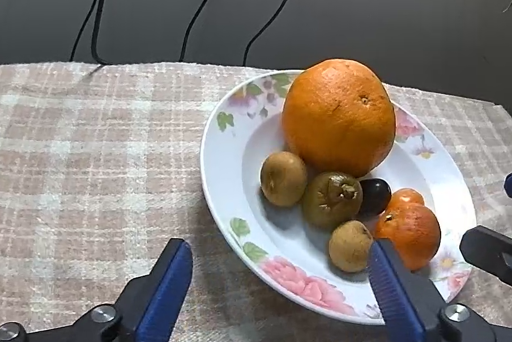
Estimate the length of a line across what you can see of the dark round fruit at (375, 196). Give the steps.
Real span ≈ 2.3 cm
Endpoints: (374, 216), (376, 178)
Span in pixels = √((376 - 374)² + (216 - 178)²) = 38 px
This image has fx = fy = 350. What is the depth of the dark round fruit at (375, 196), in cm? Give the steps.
Distance = focal length · real span / span in pixels = 350 · 2.3 / 38 = 21.2 cm
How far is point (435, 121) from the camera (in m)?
0.327
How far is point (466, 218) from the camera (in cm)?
20.2
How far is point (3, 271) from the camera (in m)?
0.122
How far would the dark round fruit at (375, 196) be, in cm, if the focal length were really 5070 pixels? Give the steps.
Distance = focal length · real span / span in pixels = 5070 · 2.3 / 38 = 306.9 cm
